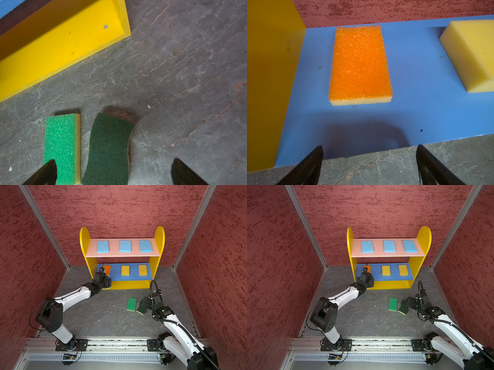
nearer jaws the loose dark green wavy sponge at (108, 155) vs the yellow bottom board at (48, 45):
loose dark green wavy sponge
